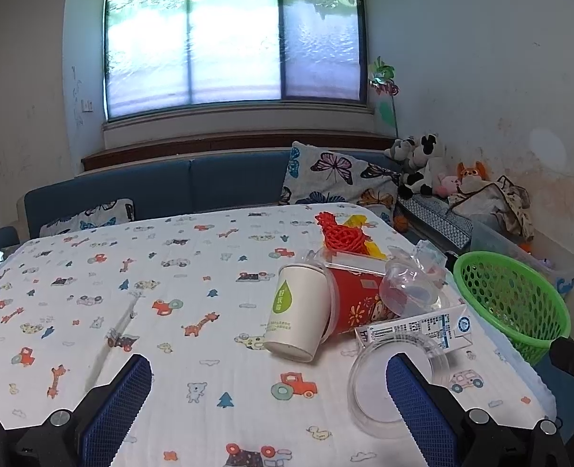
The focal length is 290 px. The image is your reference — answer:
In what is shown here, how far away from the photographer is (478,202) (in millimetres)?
1063

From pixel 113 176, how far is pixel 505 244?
5.656 feet

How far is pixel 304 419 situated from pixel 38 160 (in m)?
1.919

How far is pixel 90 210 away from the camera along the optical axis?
129.0 centimetres

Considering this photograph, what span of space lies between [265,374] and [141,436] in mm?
139

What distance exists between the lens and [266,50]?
1919mm

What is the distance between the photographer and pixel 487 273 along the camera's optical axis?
516 mm

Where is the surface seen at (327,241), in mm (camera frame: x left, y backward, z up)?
(-63, -455, -12)

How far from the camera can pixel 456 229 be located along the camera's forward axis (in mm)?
1105

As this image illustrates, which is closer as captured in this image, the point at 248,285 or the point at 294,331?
the point at 294,331

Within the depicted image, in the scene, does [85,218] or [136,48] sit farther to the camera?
[136,48]

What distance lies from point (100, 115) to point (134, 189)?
982mm

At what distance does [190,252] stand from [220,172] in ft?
3.153

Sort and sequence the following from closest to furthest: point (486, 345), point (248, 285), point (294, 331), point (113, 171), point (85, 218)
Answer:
point (294, 331) → point (486, 345) → point (248, 285) → point (85, 218) → point (113, 171)

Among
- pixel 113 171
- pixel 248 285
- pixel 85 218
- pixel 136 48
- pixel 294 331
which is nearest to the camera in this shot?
pixel 294 331

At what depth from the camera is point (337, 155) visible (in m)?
1.416

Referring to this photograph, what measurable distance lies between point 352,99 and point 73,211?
7.001 feet

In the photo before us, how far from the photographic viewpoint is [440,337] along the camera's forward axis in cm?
23.0

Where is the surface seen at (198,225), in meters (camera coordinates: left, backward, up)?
(0.201, -0.650, 0.022)

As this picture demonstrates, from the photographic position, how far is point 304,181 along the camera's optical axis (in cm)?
138.4

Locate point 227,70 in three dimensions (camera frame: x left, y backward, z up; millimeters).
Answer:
(413, -1923, 1240)

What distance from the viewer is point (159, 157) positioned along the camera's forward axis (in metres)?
1.556
